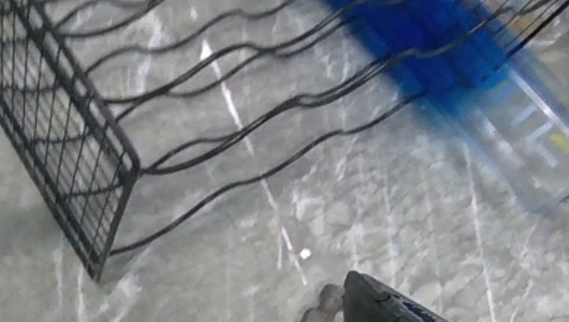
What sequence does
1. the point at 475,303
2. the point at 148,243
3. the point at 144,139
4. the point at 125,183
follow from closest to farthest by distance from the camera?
the point at 125,183 < the point at 148,243 < the point at 144,139 < the point at 475,303

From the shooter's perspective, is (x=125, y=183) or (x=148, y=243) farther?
(x=148, y=243)

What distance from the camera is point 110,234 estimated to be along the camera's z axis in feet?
0.943

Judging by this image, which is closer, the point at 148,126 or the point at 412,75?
the point at 148,126

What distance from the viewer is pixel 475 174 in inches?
20.26

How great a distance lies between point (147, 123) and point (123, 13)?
9.3cm

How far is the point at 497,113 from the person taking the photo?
0.502 m

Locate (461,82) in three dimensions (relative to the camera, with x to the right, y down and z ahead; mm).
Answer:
(129, -58, 505)

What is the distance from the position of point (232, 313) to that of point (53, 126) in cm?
16.2

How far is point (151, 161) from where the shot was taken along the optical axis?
1.330 ft

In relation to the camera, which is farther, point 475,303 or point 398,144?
point 398,144

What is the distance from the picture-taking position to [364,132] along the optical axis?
0.491 meters

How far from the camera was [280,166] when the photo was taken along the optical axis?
0.433 m

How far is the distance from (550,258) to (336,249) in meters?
0.179

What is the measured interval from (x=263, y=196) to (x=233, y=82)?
0.091 meters

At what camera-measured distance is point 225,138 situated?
0.437 metres

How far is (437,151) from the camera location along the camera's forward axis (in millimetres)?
510

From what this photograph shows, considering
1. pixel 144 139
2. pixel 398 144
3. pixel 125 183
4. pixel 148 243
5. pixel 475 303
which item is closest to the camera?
pixel 125 183

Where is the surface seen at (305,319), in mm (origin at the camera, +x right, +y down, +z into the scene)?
(12, 98, 389)

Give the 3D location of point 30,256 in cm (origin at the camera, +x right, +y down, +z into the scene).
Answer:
(-14.6, 5.5, 34.3)

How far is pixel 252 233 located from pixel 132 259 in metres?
0.082

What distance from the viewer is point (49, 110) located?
0.391 m
